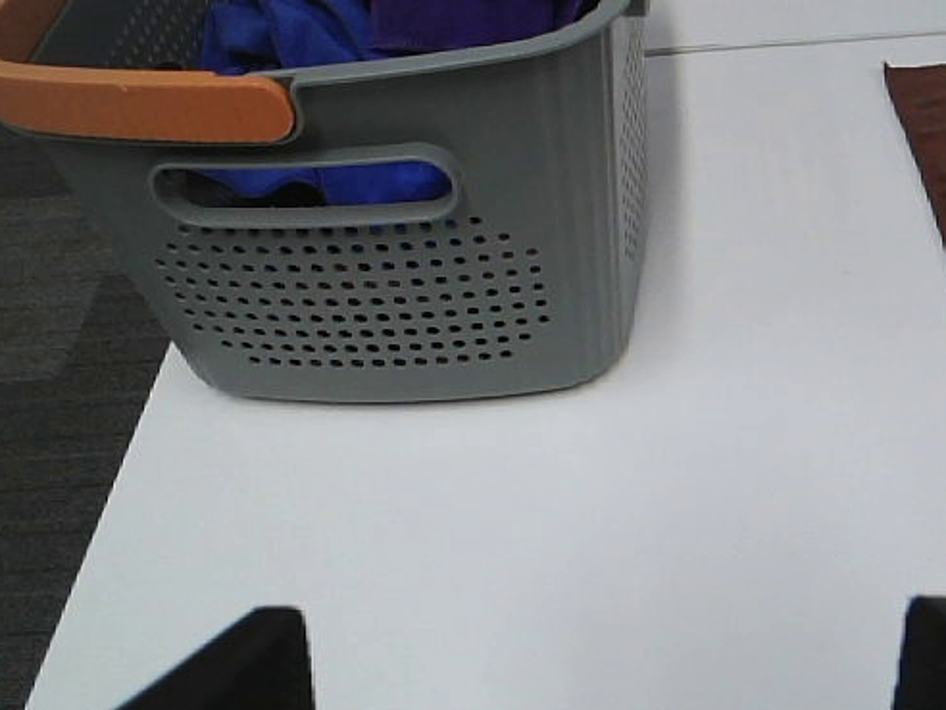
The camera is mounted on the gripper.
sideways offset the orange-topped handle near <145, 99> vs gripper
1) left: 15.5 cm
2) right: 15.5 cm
1)

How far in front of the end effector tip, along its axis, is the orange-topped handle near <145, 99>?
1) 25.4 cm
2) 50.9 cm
1)

